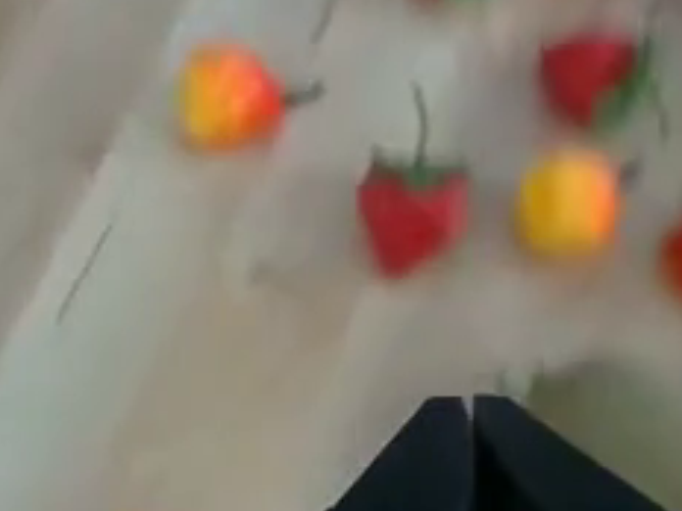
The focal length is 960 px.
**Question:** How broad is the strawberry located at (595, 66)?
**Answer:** roughly 1.4 in

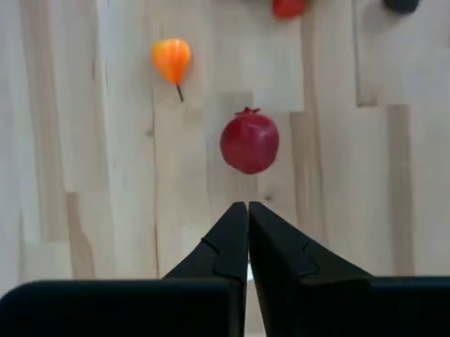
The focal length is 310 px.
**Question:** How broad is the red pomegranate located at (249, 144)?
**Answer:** roughly 1.8 in

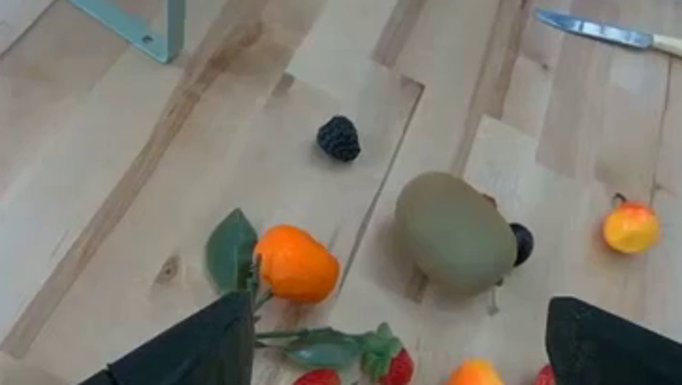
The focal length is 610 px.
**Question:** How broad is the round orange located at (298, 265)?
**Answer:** roughly 1.6 in

